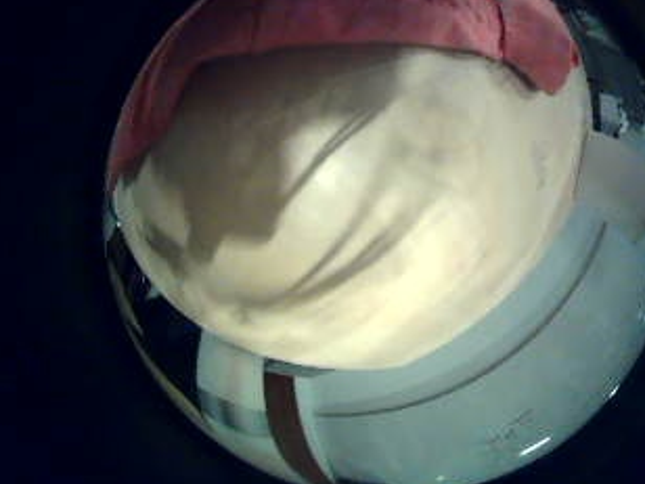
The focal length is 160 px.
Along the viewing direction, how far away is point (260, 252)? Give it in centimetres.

8.5 cm

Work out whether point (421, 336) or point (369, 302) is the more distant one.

point (421, 336)

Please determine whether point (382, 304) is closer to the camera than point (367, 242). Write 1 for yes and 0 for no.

0

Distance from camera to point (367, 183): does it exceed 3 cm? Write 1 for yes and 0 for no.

1

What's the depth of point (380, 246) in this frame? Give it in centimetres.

7.9 cm

